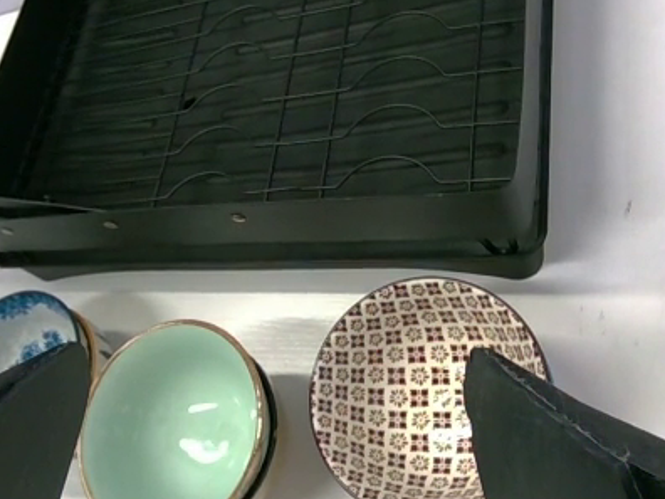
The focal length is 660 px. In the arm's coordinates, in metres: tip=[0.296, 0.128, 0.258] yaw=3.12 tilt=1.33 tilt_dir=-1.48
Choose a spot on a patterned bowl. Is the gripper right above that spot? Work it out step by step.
Patterned bowl: pixel (392, 429)
Going straight down, the gripper lands at: (489, 490)
Gap right in the image ~ -0.044 m
Gap up in the image ~ 0.032 m
Image right, in the arm's axes = (cos(yaw), sin(yaw)) = (cos(3.12), sin(3.12)) = (-1.000, 0.022)
Image up, in the arm's axes = (-sin(yaw), cos(yaw)) = (-0.022, -1.000)
Move = gap right * image right + gap up * image up = -0.044 * (-1.000, 0.022) + 0.032 * (-0.022, -1.000) = (0.043, -0.033) m
New position = tip + move = (0.296, 0.128) + (0.043, -0.033) = (0.339, 0.095) m
Distance to move = sqrt(0.043**2 + (-0.033)**2) = 0.054 m
Lined up (within 0.02 m)? 0.054 >= 0.02, so no
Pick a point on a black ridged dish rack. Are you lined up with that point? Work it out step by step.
Black ridged dish rack: pixel (257, 73)
Going straight down, the gripper lands at: (489, 490)
Gap right in the image ~ -0.133 m
Gap up in the image ~ 0.313 m
Image right, in the arm's axes = (cos(yaw), sin(yaw)) = (cos(3.12), sin(3.12)) = (-1.000, 0.022)
Image up, in the arm's axes = (-sin(yaw), cos(yaw)) = (-0.022, -1.000)
Move = gap right * image right + gap up * image up = -0.133 * (-1.000, 0.022) + 0.313 * (-0.022, -1.000) = (0.126, -0.316) m
New position = tip + move = (0.296, 0.128) + (0.126, -0.316) = (0.422, -0.188) m
Distance to move = sqrt(0.126**2 + (-0.316)**2) = 0.340 m
Lined up (within 0.02 m)? 0.340 >= 0.02, so no
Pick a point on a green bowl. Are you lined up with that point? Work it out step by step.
Green bowl: pixel (175, 432)
Going straight down, the gripper lands at: (489, 490)
Gap right in the image ~ -0.172 m
Gap up in the image ~ 0.037 m
Image right, in the arm's axes = (cos(yaw), sin(yaw)) = (cos(3.12), sin(3.12)) = (-1.000, 0.022)
Image up, in the arm's axes = (-sin(yaw), cos(yaw)) = (-0.022, -1.000)
Move = gap right * image right + gap up * image up = -0.172 * (-1.000, 0.022) + 0.037 * (-0.022, -1.000) = (0.171, -0.041) m
New position = tip + move = (0.296, 0.128) + (0.171, -0.041) = (0.467, 0.087) m
Distance to move = sqrt(0.171**2 + (-0.041)**2) = 0.176 m
Lined up (within 0.02 m)? 0.176 >= 0.02, so no
